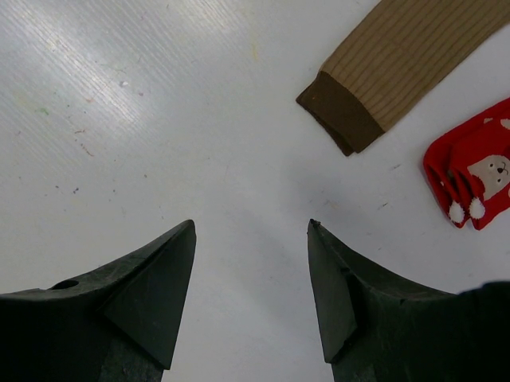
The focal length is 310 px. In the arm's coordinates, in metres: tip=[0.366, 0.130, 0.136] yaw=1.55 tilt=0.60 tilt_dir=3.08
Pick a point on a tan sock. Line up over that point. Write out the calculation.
Tan sock: pixel (409, 43)
Where the gripper would land: (253, 170)
Gap right in the picture ≈ 0.120 m
Gap up in the picture ≈ 0.100 m
Picture right, in the arm's axes = (cos(yaw), sin(yaw)) = (cos(1.55), sin(1.55)) = (0.021, 1.000)
Picture up, in the arm's axes = (-sin(yaw), cos(yaw)) = (-1.000, 0.021)
Move = gap right × picture right + gap up × picture up = 0.120 × (0.021, 1.000) + 0.100 × (-1.000, 0.021) = (-0.097, 0.122) m
Target = tip + move = (0.366, 0.130) + (-0.097, 0.122) = (0.269, 0.252) m
Length of the move = √((-0.097)² + 0.122²) = 0.156 m
Lined up before moving (within 0.02 m)? 0.156 ≥ 0.02, so no
